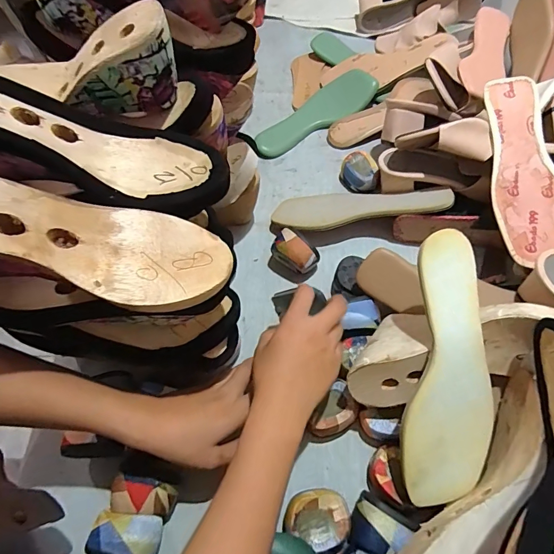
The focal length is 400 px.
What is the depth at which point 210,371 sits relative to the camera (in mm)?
476

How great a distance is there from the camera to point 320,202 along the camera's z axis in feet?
1.885

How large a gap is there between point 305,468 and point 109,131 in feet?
1.268

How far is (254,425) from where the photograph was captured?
0.343 metres

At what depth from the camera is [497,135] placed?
44.5 cm

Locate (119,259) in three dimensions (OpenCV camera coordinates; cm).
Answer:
(-11.8, -1.5, 31.0)

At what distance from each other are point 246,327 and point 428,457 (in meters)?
0.247

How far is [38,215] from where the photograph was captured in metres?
0.283

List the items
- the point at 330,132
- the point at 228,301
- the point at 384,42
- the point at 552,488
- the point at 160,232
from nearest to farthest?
the point at 552,488, the point at 160,232, the point at 228,301, the point at 330,132, the point at 384,42

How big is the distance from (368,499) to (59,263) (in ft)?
1.113

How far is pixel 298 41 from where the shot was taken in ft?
2.463

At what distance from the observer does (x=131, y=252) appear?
315mm

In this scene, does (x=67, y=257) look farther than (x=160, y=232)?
No

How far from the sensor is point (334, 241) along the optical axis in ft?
1.833

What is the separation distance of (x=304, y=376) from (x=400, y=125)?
375mm

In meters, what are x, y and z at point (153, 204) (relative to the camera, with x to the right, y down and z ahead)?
(-0.100, -0.061, 0.328)

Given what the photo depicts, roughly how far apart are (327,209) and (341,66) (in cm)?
29.9

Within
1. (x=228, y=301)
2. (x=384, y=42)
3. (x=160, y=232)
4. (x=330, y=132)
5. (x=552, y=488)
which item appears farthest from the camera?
(x=384, y=42)

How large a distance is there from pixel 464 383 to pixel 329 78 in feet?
1.814

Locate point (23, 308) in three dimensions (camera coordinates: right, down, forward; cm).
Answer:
(-19.4, 2.2, 32.3)

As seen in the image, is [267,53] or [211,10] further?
[267,53]

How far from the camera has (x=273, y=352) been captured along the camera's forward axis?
371mm

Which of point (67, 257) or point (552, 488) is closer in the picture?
point (552, 488)
